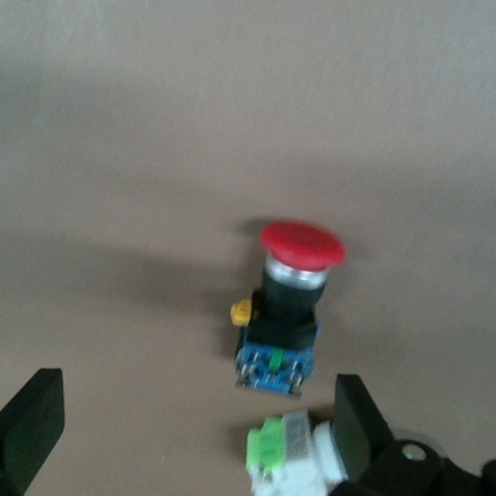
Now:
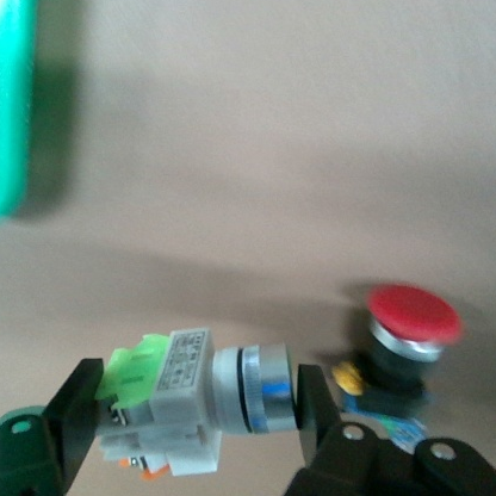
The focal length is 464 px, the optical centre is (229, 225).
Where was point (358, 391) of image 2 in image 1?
[247, 323]
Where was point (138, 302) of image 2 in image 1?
[39, 243]
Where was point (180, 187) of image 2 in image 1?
[78, 121]
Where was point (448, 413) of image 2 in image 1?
[348, 353]
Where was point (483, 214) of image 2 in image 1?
[373, 149]
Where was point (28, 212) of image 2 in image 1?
out of view
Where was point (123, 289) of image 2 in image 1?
[23, 229]
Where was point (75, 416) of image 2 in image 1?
on the gripper
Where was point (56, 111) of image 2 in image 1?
out of view
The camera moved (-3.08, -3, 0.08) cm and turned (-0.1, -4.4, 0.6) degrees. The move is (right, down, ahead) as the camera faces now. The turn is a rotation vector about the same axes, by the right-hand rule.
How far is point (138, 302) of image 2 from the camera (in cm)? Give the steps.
In image 1: (39, 243)
Lens distortion: small
Corrected for the turn = (39, 243) rotated by (0.1, 4.4, -0.6) degrees = (80, 243)
Shift in y = 243 - 302 = -59 px
Pixels from centre = 243 - 225 = 18 px
Depth = (focal length * move down - pixels from centre * move ahead) / shift = (464 * (-3) - 18 * 0.08) / (-59) = (-1392 - 1.44) / (-59) = -1393.44 / (-59) = 23.6 cm
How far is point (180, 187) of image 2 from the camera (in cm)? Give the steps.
In image 1: (78, 121)
Lens distortion: small
Corrected for the turn = (78, 121) rotated by (0.1, 4.4, -0.6) degrees = (115, 124)
Shift in x = 115 - 180 = -65 px
Pixels from centre = 115 - 229 = -114 px
Depth = (focal length * move right - pixels from centre * move ahead) / shift = (464 * (-3.08) - (-114) * 0.08) / (-65) = (-1429.12 - (-9.12)) / (-65) = -1420 / (-65) = 21.8 cm
